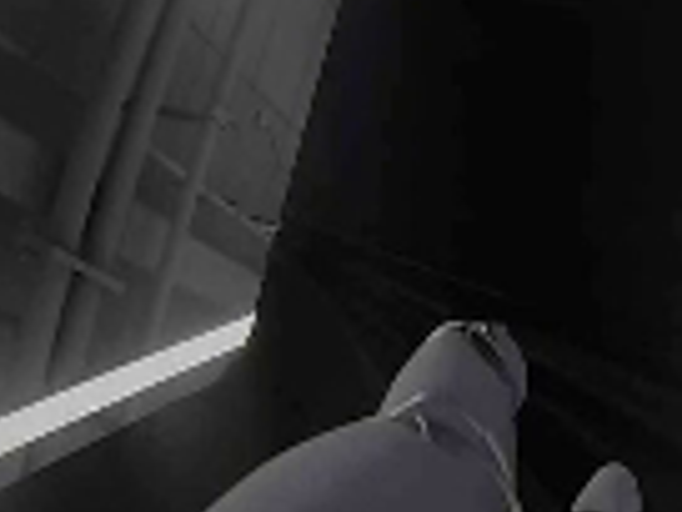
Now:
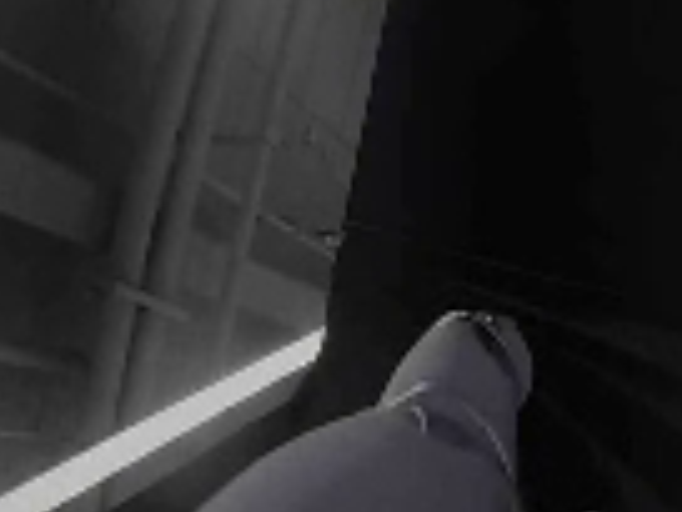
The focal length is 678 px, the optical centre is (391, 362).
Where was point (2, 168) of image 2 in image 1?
out of view
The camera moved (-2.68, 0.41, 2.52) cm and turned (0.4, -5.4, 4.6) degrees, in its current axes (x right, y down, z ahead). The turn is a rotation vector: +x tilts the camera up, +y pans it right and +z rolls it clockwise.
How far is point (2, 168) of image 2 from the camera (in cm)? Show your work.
Same point in image 1: out of view, so can't triangulate
Depth by eye ≈ 197.4 cm
